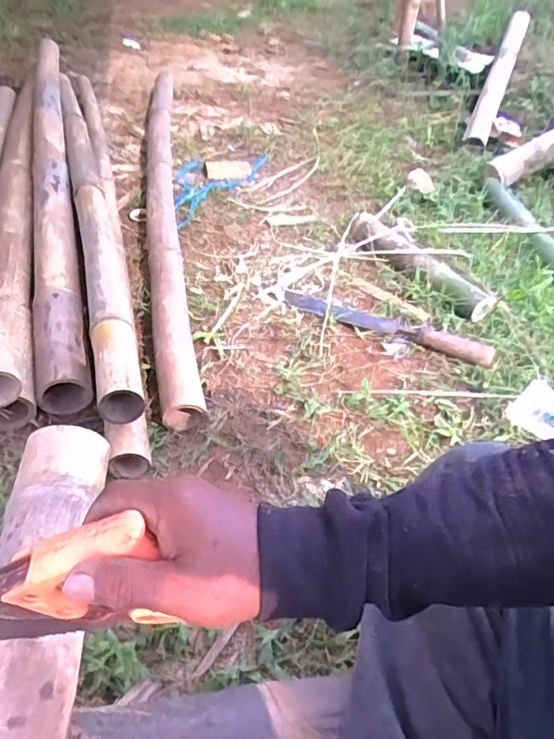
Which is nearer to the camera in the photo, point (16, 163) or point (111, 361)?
point (111, 361)

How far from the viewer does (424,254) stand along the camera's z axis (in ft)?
4.07

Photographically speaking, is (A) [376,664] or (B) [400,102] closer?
(A) [376,664]

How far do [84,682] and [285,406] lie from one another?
0.48 metres

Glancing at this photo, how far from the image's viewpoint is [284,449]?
818 mm

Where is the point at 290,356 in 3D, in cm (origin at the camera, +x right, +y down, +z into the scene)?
(2.6, -2.3, 99.9)

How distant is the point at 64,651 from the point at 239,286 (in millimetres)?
875

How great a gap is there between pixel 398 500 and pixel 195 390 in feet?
1.85

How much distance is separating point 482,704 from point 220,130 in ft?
6.22

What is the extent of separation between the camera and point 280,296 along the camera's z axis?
3.778ft

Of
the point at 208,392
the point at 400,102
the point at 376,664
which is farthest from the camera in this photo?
the point at 400,102

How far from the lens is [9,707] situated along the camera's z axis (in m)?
0.37

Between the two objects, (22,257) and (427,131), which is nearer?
(22,257)

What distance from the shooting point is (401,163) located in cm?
178.1

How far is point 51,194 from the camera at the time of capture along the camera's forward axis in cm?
121.9

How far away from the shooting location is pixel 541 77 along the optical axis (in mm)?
2171

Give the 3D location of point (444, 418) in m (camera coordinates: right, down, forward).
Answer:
(0.286, 0.083, 0.919)

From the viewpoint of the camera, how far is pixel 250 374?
953mm

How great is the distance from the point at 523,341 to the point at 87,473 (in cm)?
88.0

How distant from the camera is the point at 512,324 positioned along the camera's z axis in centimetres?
110.4

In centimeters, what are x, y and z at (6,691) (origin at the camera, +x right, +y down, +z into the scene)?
(-19.0, 22.7, 37.8)

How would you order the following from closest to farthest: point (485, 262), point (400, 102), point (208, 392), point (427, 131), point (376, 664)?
point (376, 664) → point (208, 392) → point (485, 262) → point (427, 131) → point (400, 102)

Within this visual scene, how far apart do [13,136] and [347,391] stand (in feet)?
4.12
